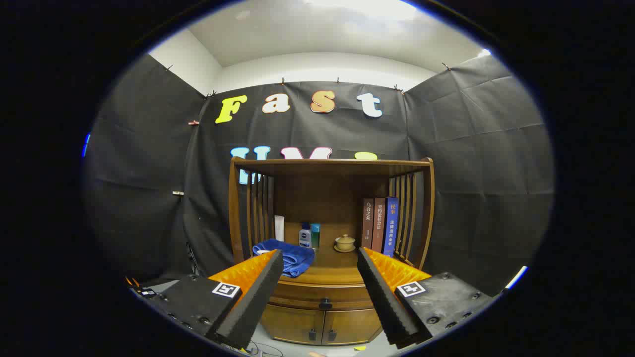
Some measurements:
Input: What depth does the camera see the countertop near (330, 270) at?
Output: 46.3cm
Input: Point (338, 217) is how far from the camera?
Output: 72.7cm
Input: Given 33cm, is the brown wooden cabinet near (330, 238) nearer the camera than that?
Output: no
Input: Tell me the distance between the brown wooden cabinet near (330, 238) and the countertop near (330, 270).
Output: 26.1cm
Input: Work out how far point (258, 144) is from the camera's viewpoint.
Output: 110.9cm
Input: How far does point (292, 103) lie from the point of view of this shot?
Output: 113.2cm
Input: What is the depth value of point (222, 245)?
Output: 106.5cm
